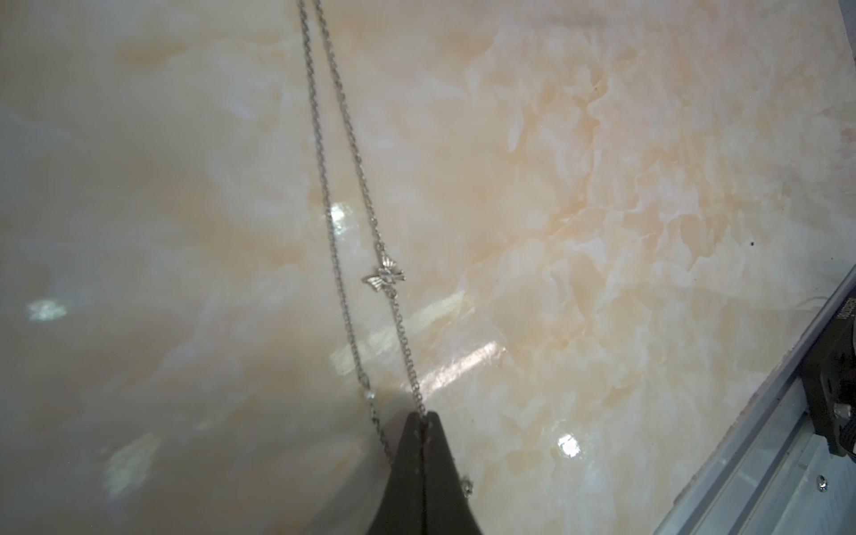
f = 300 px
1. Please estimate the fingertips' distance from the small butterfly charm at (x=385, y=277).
Distance is 5 cm.
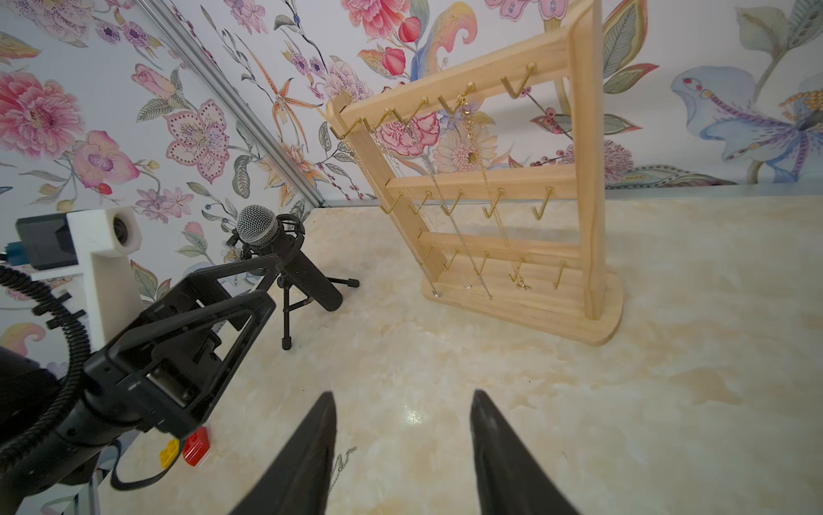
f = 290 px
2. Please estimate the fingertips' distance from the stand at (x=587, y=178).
Distance is 19 cm.
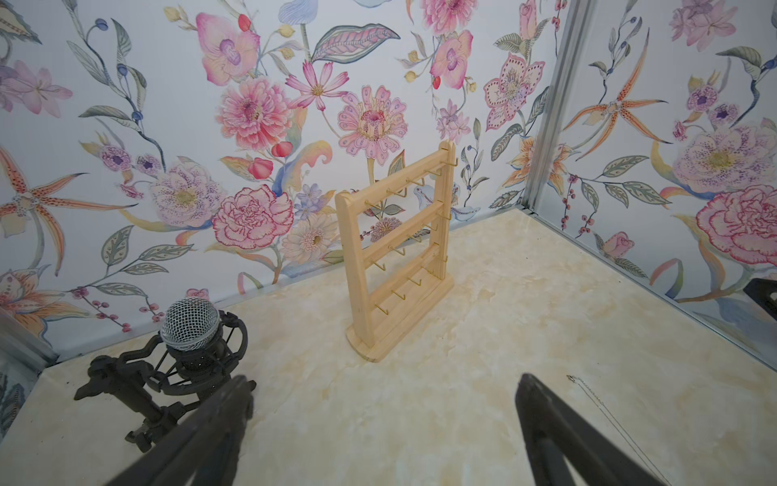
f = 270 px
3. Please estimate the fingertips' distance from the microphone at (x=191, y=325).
Distance is 26 cm.
